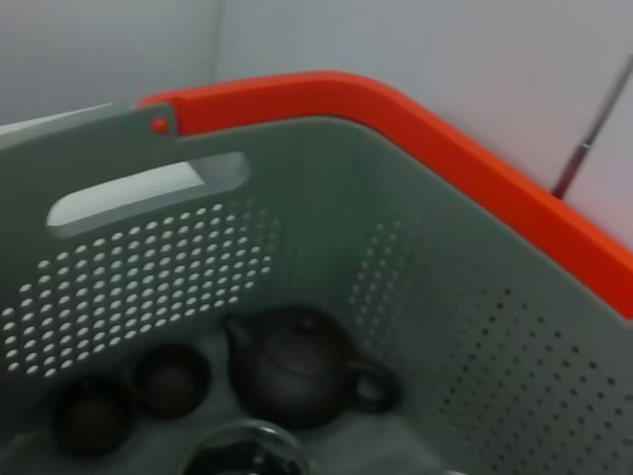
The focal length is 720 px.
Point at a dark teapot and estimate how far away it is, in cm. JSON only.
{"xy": [299, 372], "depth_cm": 42.9}
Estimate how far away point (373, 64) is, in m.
0.583
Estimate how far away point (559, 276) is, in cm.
35.2
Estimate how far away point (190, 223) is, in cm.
41.0
